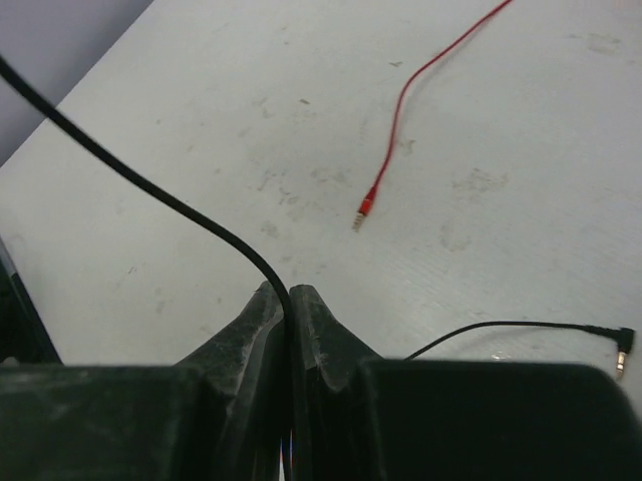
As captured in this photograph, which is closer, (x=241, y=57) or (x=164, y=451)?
(x=164, y=451)

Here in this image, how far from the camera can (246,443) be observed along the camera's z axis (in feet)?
0.174

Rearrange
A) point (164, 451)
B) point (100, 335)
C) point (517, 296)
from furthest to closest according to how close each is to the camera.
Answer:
1. point (100, 335)
2. point (517, 296)
3. point (164, 451)

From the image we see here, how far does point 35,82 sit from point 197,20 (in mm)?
273

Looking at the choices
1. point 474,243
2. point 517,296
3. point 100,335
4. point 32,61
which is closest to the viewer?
point 517,296

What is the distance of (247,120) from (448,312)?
0.929 ft

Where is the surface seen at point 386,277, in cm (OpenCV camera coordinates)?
(4.7, 2.7, 32.1)

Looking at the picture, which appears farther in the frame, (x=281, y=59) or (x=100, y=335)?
(x=281, y=59)

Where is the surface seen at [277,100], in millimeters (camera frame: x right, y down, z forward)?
(-45, -144, 445)

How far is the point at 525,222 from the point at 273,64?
1.030 feet

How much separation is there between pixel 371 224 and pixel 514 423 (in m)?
0.315

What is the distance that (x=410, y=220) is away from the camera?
0.333 metres

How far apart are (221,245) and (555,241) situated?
0.864 ft

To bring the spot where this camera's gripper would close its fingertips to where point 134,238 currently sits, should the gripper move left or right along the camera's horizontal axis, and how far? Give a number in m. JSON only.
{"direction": "left", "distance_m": 0.181}

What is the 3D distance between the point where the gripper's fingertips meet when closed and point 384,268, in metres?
0.185

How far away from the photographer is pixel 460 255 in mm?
308

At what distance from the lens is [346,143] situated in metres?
0.388

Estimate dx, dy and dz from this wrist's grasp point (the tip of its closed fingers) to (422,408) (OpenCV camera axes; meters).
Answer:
(0.019, -0.006, -0.117)

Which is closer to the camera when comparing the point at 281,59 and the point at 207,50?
the point at 281,59

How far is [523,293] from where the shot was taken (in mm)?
283

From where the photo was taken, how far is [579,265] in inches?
10.96

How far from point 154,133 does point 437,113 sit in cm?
32.4

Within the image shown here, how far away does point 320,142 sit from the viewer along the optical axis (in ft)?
1.313

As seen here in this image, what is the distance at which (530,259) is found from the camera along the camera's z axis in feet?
0.952

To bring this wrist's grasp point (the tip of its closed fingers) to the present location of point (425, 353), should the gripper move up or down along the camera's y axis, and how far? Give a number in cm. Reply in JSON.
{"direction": "down", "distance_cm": 5.6}

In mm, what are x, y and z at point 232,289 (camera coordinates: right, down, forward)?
(-76, 41, 367)

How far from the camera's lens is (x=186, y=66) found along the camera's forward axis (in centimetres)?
53.8
